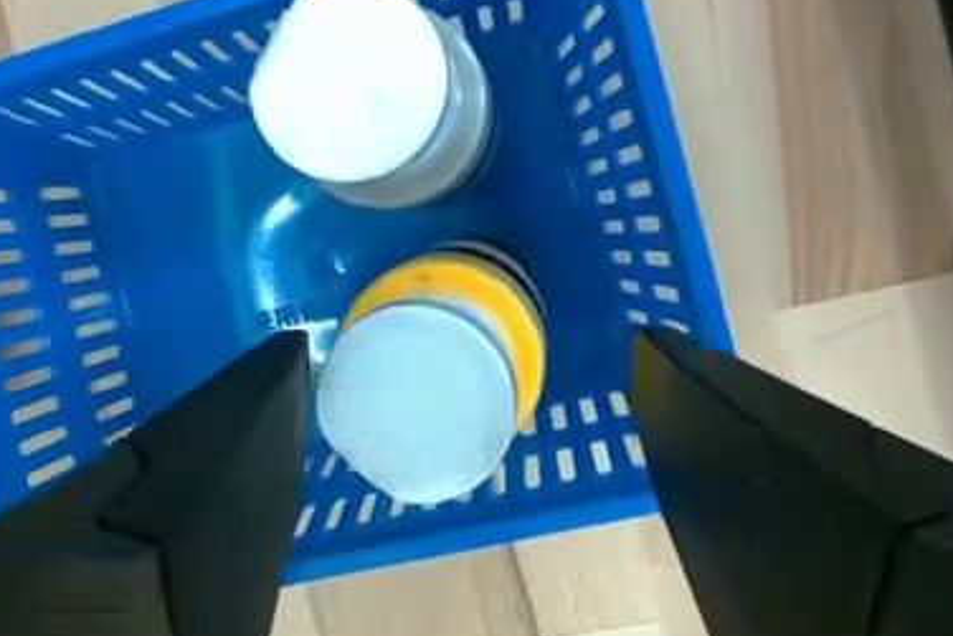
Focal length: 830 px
How far away from the viewer does the bottle at (368,95) sit in centimeters? Answer in a sentence.
The bottle at (368,95) is at a depth of 10.7 cm.
Which way must you shift to be aligned with the bottle at (368,95): left or right? Answer in a sentence.
To center on the bottle at (368,95), the arm must translate left.
